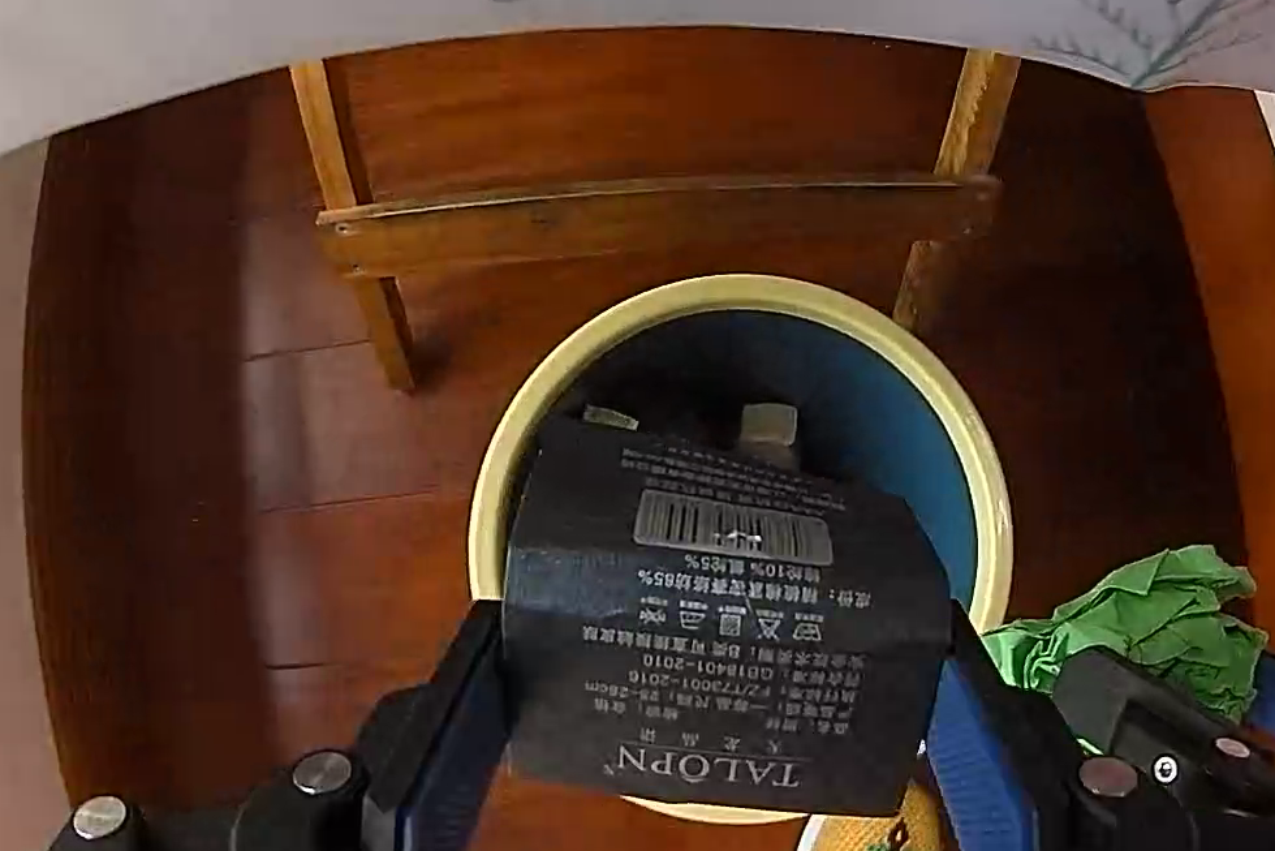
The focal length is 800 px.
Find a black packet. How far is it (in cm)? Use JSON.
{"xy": [719, 631], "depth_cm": 9.6}
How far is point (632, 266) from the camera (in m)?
0.608
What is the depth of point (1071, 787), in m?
0.071
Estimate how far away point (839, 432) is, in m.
0.471
